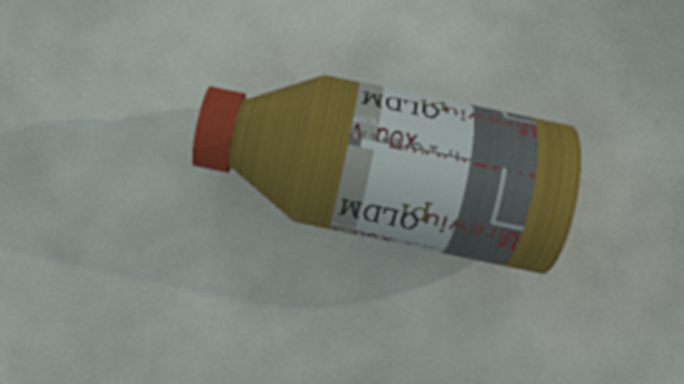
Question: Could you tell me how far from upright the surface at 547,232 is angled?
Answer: 59°.

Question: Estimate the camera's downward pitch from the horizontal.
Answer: 86°.

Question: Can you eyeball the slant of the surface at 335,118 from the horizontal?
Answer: 20°.

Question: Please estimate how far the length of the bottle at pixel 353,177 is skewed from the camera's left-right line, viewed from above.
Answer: 12°.

